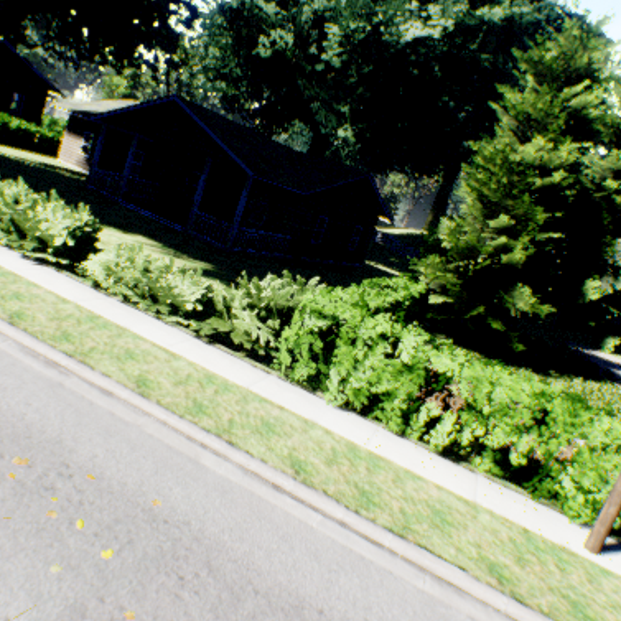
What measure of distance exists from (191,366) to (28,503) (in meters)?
4.36

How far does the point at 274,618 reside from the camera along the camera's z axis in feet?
15.6

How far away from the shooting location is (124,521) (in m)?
5.21

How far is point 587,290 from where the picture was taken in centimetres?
3530

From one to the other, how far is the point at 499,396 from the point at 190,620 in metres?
6.19

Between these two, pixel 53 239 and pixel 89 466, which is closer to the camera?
pixel 89 466

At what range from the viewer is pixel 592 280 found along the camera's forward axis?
3586 centimetres

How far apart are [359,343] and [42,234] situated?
25.6 ft

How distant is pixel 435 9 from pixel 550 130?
61.0 ft

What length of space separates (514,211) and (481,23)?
2061 cm

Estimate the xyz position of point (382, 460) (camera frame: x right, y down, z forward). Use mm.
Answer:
(1101, 2298, 8336)

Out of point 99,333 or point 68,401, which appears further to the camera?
point 99,333

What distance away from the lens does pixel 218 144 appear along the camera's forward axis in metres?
23.2

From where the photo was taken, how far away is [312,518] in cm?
643

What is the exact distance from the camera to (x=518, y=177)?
1896cm

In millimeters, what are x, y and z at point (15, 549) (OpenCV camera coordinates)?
(-2488, 2000, 4421)

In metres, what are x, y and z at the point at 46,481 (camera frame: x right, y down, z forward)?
(-2.69, 1.73, 5.33)

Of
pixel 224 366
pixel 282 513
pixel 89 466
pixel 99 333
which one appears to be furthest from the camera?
pixel 224 366

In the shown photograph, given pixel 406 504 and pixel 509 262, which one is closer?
pixel 406 504

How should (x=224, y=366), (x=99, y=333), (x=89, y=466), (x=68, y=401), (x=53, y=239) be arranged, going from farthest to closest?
(x=53, y=239) > (x=224, y=366) > (x=99, y=333) > (x=68, y=401) > (x=89, y=466)

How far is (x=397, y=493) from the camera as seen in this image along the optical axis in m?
7.51

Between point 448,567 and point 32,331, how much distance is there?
22.5 ft

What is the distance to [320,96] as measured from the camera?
1452 inches
